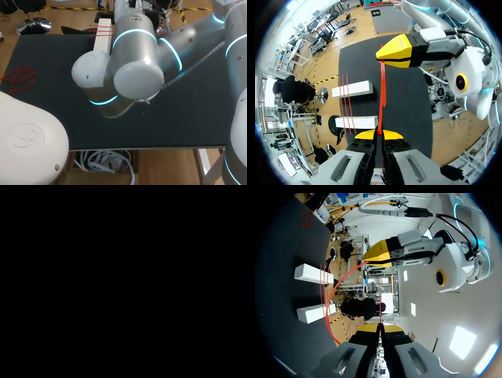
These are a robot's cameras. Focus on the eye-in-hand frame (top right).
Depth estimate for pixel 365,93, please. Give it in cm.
roughly 53.8 centimeters
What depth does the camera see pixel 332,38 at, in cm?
roughly 172.7 centimeters
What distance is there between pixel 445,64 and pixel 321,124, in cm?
roughly 218.1 centimeters
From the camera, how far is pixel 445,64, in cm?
roughly 10.8 centimeters
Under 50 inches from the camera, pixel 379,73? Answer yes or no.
yes
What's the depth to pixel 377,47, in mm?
roughly 621 millimeters
